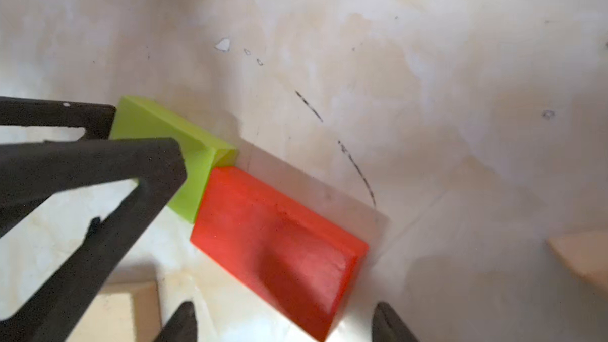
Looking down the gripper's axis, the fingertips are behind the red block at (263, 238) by 0.023m.
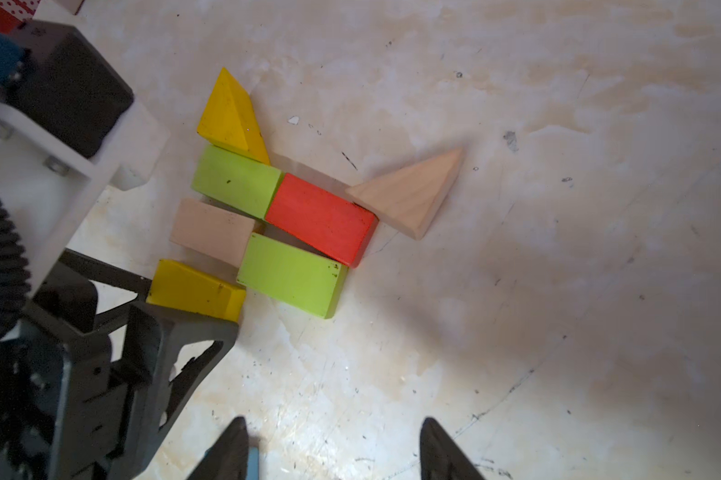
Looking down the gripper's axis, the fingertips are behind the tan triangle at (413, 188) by 0.081m.
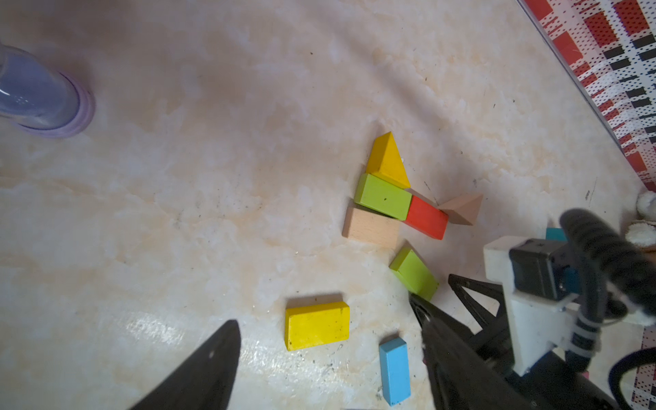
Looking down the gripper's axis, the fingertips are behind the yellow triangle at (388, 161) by 0.156m.
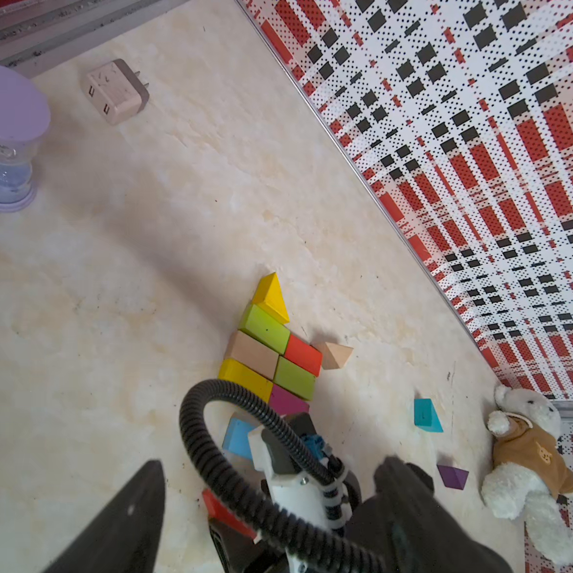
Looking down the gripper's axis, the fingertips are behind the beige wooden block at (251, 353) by 0.225m.
